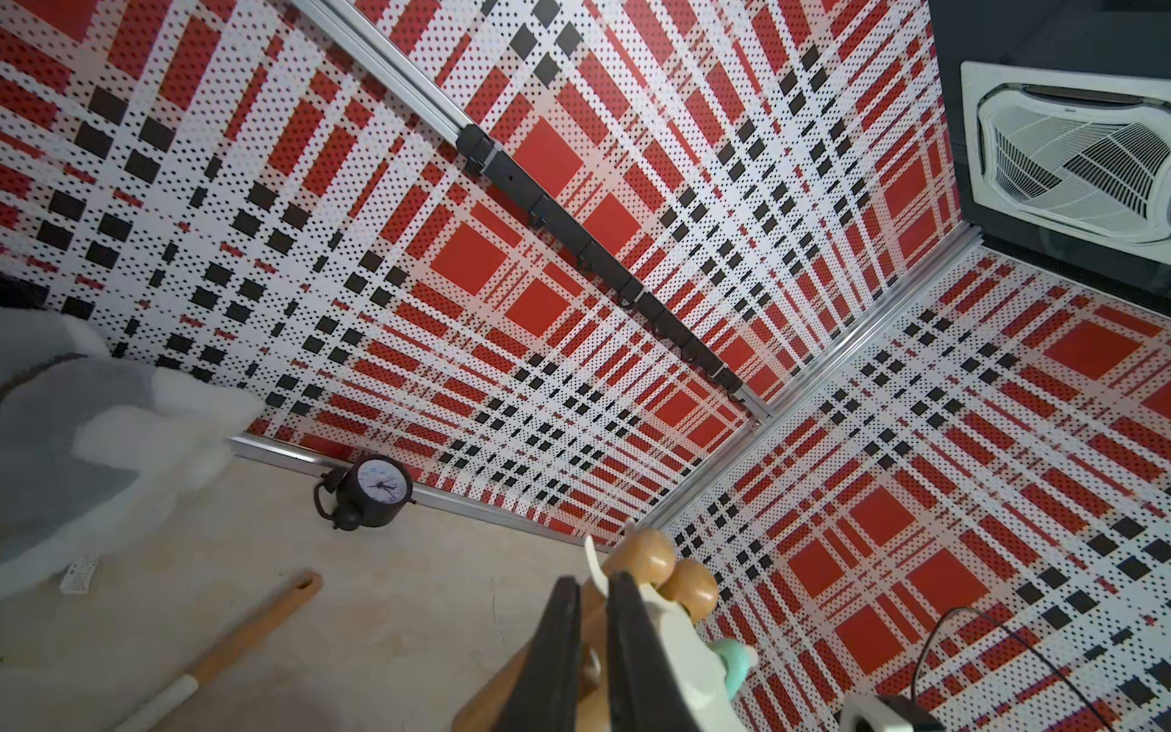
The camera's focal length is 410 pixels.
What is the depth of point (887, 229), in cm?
71.1
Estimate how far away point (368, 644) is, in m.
0.45
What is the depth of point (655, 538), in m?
0.16
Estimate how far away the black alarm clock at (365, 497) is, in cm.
52.2
